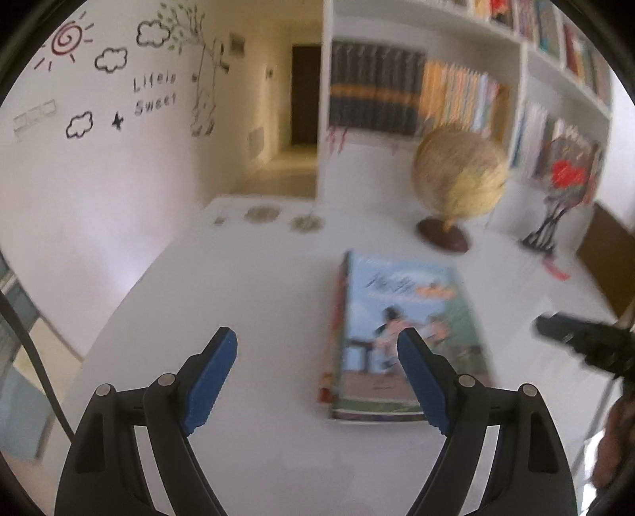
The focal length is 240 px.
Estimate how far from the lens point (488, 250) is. 19.2 inches.
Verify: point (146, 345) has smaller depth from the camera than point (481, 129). Yes.
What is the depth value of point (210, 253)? 17.3 inches.
